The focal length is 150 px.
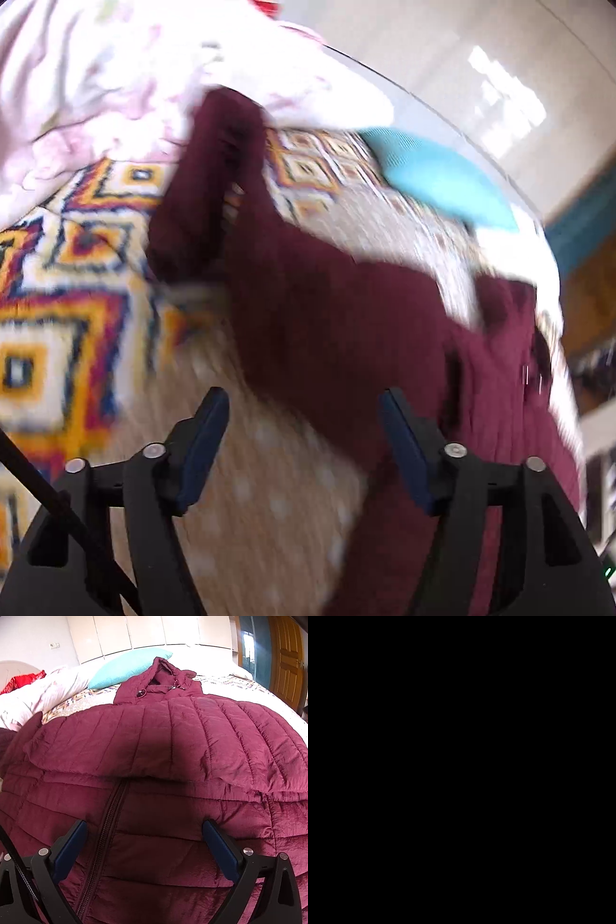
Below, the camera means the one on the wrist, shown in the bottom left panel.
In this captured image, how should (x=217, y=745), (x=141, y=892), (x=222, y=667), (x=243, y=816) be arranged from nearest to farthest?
(x=141, y=892) → (x=243, y=816) → (x=217, y=745) → (x=222, y=667)

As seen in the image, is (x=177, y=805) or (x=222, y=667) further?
(x=222, y=667)

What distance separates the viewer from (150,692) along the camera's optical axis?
29.0 centimetres

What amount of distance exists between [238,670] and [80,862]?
931mm

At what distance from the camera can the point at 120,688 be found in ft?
0.98

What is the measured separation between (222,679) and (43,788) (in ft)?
2.48

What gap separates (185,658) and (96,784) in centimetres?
75.5

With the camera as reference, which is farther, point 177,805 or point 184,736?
point 184,736

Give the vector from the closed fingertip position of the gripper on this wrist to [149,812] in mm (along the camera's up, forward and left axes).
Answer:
(12, -18, -3)

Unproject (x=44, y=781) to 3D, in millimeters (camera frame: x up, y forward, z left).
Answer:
(-13, 149, 141)

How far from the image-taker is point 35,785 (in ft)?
0.48

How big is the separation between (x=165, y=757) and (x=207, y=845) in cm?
8.4

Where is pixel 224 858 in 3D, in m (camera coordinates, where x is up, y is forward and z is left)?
(-0.050, 0.065, -0.042)

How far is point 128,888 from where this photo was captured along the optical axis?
7.0 centimetres

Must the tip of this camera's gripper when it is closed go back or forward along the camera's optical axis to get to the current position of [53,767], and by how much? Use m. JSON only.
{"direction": "forward", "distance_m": 0.036}

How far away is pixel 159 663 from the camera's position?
1.214 feet

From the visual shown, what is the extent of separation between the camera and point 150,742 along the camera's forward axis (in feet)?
0.49

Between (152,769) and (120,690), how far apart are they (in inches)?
10.23

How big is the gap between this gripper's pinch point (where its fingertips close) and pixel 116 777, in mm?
48

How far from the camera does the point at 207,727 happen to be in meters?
0.15

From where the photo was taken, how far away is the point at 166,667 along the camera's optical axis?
392mm

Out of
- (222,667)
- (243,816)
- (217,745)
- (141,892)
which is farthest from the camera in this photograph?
(222,667)

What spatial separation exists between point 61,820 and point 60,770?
0.245 feet

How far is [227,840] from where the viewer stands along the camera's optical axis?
0.07m

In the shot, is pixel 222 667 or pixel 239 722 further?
pixel 222 667

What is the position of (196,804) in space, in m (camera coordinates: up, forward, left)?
(-0.027, 0.108, -0.034)

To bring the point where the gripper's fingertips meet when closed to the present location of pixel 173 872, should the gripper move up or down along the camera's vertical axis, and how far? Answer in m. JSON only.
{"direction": "down", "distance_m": 0.021}
